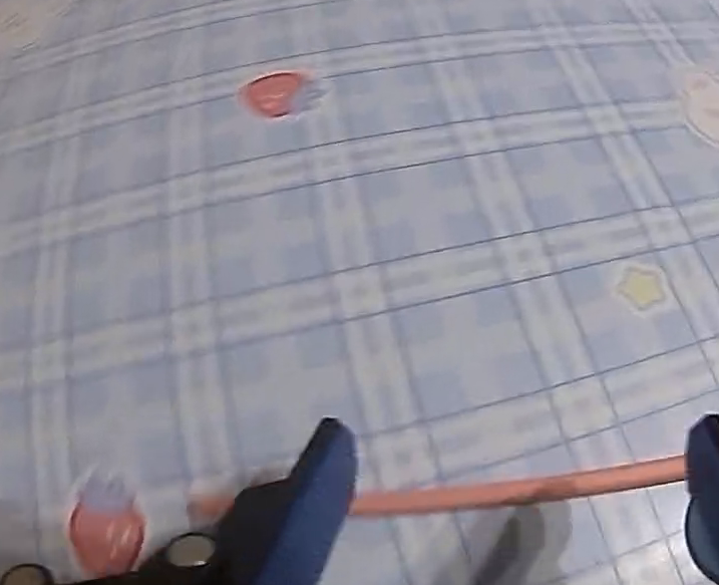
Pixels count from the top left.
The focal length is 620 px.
A string stretched from the spot at pixel (581, 99) to the spot at pixel (314, 16) would measure 118 mm.
From the viewpoint of this photo, the spot at pixel (197, 37) is 245 mm away.
From the look of it, the spot at pixel (581, 99) is 216 mm from the camera.
In camera coordinates, the spot at pixel (314, 16) has a depth of 246 mm.
A straight line from the spot at pixel (370, 262) to the spot at pixel (591, 435) would be 82 mm long.
